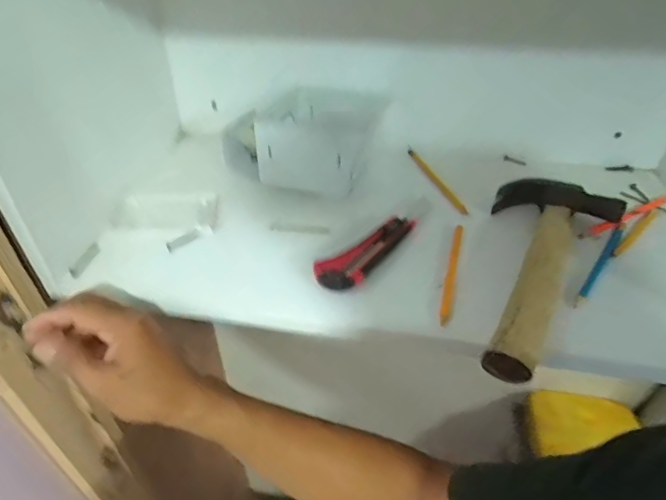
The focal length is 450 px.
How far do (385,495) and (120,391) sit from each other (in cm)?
24.6

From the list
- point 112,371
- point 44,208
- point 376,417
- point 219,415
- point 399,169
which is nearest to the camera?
point 112,371

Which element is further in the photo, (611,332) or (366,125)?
(366,125)

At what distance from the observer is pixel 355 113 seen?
0.608 m

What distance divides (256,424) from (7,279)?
25.7cm

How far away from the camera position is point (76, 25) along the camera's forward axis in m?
0.418

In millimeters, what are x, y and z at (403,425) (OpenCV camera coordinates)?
(164, 413, 1070)

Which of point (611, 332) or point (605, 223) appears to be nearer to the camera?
point (611, 332)

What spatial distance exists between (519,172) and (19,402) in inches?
25.75

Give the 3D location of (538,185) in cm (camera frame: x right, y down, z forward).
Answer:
(23.1, -7.4, 52.9)

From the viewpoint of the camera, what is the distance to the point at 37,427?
454 mm

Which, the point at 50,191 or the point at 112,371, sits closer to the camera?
the point at 112,371

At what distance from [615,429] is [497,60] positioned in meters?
0.731

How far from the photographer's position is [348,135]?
602 millimetres

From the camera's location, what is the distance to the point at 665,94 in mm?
497

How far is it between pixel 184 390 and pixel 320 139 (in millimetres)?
368

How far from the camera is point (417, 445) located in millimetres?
1098

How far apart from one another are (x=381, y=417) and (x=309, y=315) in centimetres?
75.3

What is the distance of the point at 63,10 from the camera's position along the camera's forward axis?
39.6 cm

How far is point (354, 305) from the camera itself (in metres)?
0.424

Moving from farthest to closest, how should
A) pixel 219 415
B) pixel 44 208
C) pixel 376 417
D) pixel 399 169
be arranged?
pixel 376 417 → pixel 399 169 → pixel 44 208 → pixel 219 415

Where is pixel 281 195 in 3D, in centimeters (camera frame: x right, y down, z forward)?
(-6.3, -6.6, 53.7)

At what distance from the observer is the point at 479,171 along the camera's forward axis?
26.40 inches
